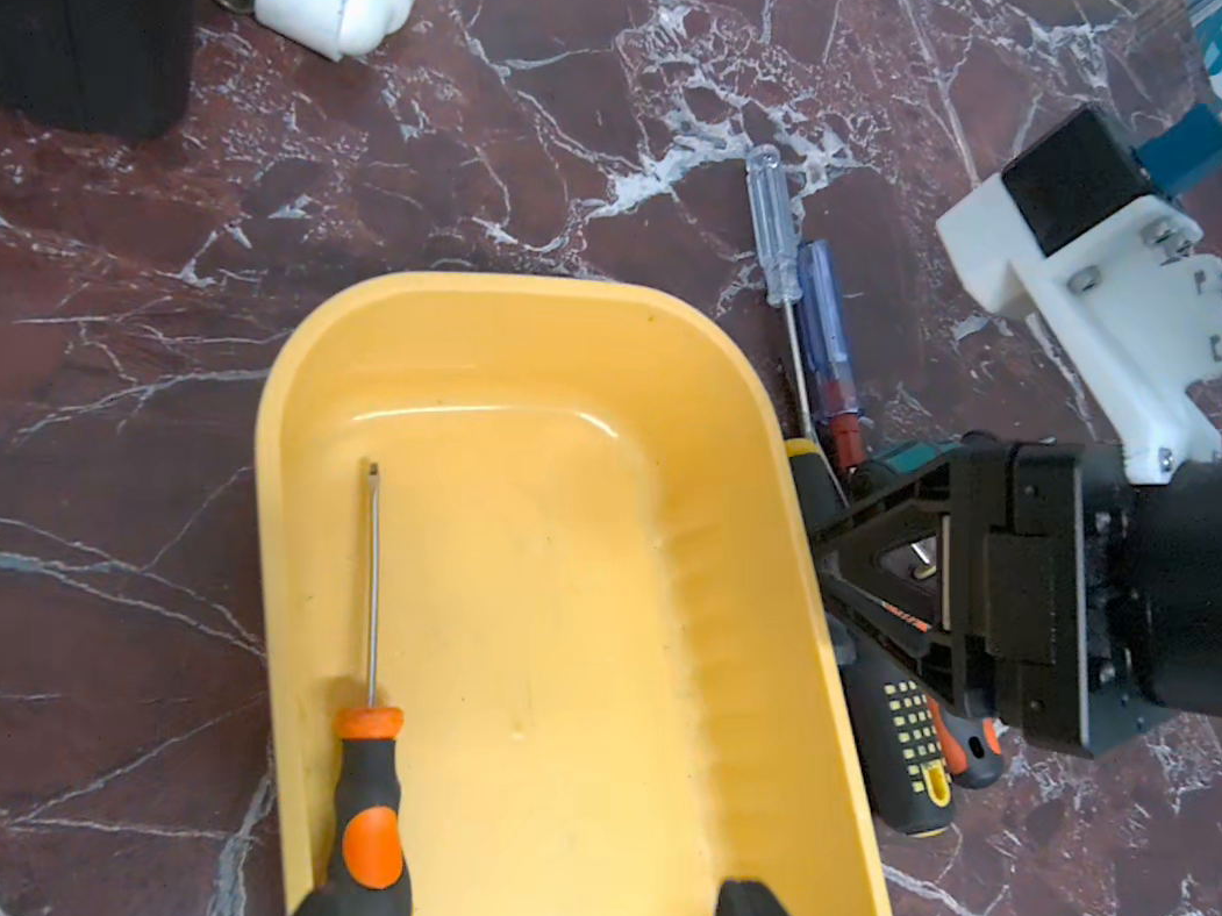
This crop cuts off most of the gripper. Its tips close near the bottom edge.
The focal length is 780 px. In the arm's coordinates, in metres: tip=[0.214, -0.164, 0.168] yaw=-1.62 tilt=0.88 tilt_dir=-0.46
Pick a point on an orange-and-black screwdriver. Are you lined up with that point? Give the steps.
Orange-and-black screwdriver: at (369, 870)
Spot straight below the gripper: (305, 818)
Offset right in the image ≈ 0.014 m
Offset up in the image ≈ -0.011 m
Image right, in the arm's axes = (cos(yaw), sin(yaw)) = (cos(-1.62), sin(-1.62)) = (-0.049, -0.999)
Image up, in the arm's axes = (-sin(yaw), cos(yaw)) = (0.999, -0.049)
Move = offset right × image right + offset up × image up = 0.014 × (-0.049, -0.999) + (-0.011) × (0.999, -0.049) = (-0.012, -0.013) m
New position = tip + move = (0.214, -0.164) + (-0.012, -0.013) = (0.202, -0.177) m
Length of the move = √((-0.012)² + (-0.013)²) = 0.018 m
Lined up (within 0.02 m)? 0.018 < 0.02, so yes
